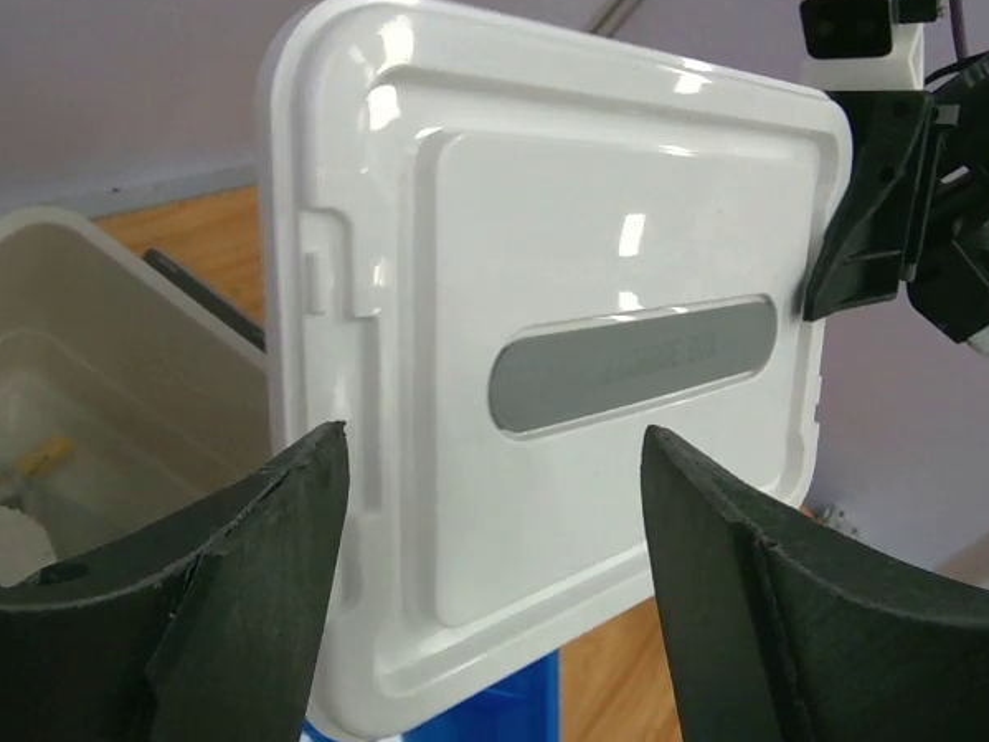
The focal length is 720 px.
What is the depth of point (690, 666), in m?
0.110
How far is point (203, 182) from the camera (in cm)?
66.9
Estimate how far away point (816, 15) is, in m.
0.346
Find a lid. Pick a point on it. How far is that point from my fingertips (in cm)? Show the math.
Where the fingertips would meet: at (493, 436), depth ≈ 14.9 cm
Lid: at (552, 192), depth ≈ 20.9 cm
Forward = object depth - fingertip depth = 20.9 - 14.9 = 6.0 cm
Right of the fingertips ≈ 1.7 cm
Down from the fingertips ≈ -6.4 cm
Total distance = √(forward² + right² + down²) = √(6.0² + 1.7² + (-6.4)²) = 8.9 cm
